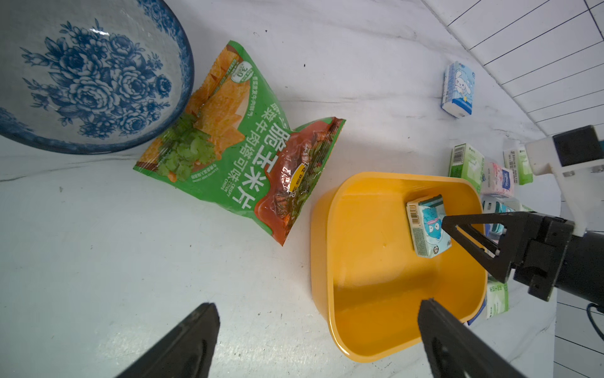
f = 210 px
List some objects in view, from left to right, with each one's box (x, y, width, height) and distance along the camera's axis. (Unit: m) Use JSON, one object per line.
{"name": "green chip bag", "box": [134, 41, 211, 204], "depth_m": 0.168}
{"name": "yellow plastic bin", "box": [311, 172, 176, 191], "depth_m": 0.276}
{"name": "small tissue pack", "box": [441, 61, 34, 57], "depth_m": 0.347}

